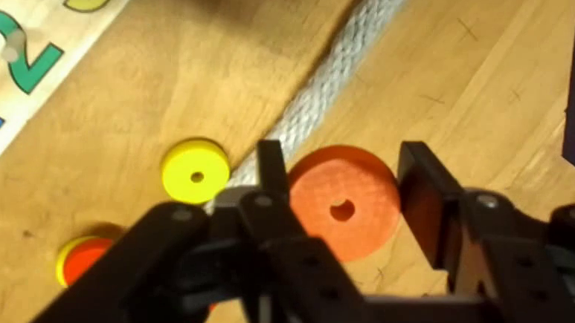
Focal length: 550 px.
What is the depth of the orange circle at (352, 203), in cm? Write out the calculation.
True span ~ 3.6 cm
Opposite edges: (305, 156), (388, 239)
Apparent span = sqrt((388 - 305)**2 + (239 - 156)**2) = 117 px
Distance from the camera = focal length * true span / apparent span = 550 * 3.6 / 117 = 16.9 cm
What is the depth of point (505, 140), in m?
0.34
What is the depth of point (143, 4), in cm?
25.6
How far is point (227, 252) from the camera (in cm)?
11.8
